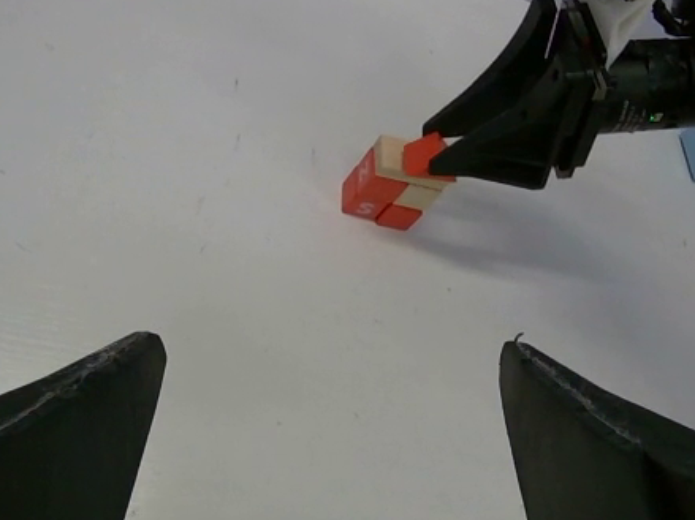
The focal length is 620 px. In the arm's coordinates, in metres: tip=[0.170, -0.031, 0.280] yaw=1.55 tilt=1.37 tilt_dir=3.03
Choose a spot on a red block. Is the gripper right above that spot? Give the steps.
Red block: at (369, 193)
Spot straight below the gripper: (154, 494)
Offset right in the image ≈ 0.122 m
Offset up in the image ≈ 0.226 m
Image right, in the arm's axes = (cos(yaw), sin(yaw)) = (cos(1.55), sin(1.55)) = (0.021, 1.000)
Image up, in the arm's axes = (-sin(yaw), cos(yaw)) = (-1.000, 0.021)
Move = offset right · image right + offset up · image up = 0.122 · (0.021, 1.000) + 0.226 · (-1.000, 0.021) = (-0.223, 0.127) m
Target = tip + move = (0.170, -0.031) + (-0.223, 0.127) = (-0.053, 0.096) m
Length of the move = √((-0.223)² + 0.127²) = 0.257 m
Lined up (within 0.02 m)? 0.257 ≥ 0.02, so no
